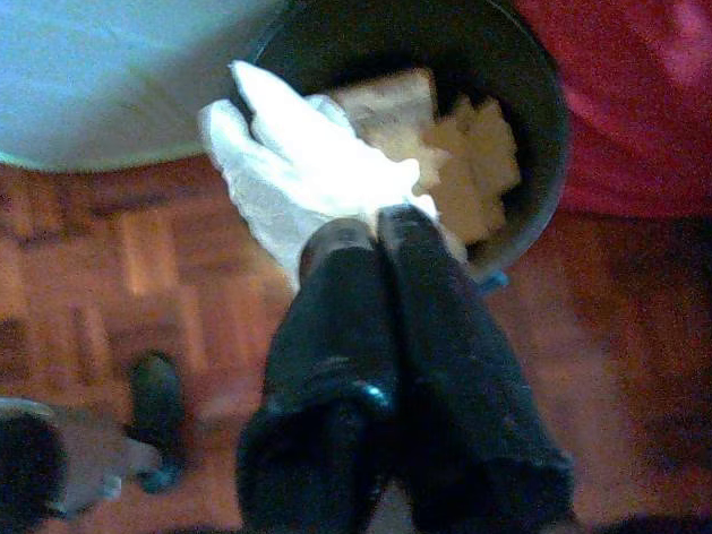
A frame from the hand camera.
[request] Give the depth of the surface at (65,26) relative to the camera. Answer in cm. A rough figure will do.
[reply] That's 39 centimeters.
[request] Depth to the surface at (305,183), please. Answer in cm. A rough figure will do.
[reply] Close to 11 centimeters.
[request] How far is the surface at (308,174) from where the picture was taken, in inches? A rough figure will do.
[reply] Maybe 4 inches.
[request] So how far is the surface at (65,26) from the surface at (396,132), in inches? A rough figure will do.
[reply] They're about 13 inches apart.
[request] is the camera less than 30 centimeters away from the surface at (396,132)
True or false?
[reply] False
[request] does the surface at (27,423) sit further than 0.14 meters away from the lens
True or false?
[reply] True
